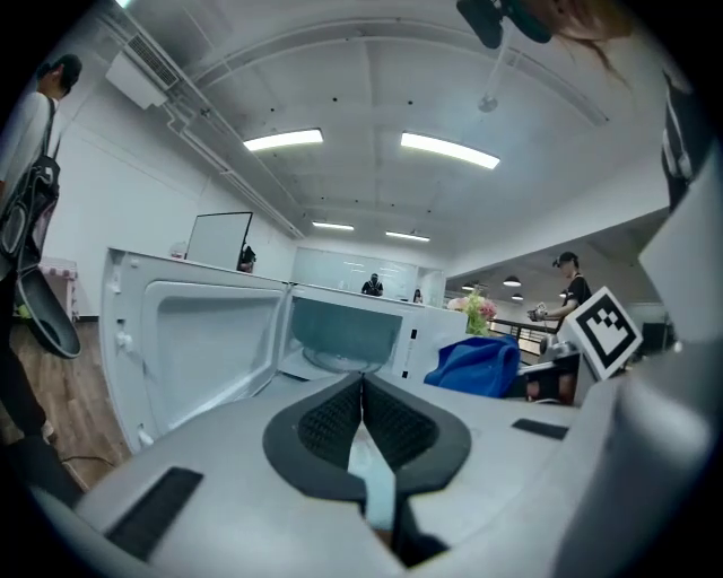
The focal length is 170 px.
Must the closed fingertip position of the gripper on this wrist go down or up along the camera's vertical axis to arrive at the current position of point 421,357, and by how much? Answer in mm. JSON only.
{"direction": "down", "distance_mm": 96}

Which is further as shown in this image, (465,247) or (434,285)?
(434,285)

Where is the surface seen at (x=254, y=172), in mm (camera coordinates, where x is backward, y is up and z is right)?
(-2856, 2489, -2238)

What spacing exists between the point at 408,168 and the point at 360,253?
122.07 inches

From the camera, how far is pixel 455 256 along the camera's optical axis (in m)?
5.10

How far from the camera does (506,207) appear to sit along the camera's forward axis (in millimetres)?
2689

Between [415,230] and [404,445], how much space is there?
597.5 cm

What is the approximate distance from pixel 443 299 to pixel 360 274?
9.591ft

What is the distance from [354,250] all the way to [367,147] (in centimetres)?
334.7

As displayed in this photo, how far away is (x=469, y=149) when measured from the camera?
1.43 meters

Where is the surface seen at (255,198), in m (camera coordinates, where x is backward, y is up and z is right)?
(-3.249, 2.074, -2.370)

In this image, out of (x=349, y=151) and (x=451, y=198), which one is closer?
(x=349, y=151)

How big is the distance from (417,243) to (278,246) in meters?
4.56

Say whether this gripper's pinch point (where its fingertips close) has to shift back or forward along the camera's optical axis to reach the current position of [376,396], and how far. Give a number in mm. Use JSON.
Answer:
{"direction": "back", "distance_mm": 24}

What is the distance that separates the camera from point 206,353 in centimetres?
17.9

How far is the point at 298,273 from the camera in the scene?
563.8 centimetres

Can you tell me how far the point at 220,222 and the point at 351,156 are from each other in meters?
2.70

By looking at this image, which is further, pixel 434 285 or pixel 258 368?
pixel 434 285

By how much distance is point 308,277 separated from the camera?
18.372 ft

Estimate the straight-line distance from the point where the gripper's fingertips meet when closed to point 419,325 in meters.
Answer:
0.30

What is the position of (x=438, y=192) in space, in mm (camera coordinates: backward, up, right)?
(-3458, 2259, 1817)

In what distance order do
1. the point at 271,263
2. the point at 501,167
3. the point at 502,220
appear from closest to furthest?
the point at 501,167 < the point at 502,220 < the point at 271,263

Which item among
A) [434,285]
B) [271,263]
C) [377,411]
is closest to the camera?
[377,411]

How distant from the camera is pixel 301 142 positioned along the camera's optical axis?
179.2 centimetres

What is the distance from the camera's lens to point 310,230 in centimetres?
590.1

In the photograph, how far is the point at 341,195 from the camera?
4448 millimetres

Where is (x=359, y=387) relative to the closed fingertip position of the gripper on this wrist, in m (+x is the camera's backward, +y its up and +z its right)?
(0.014, -0.007, -0.008)
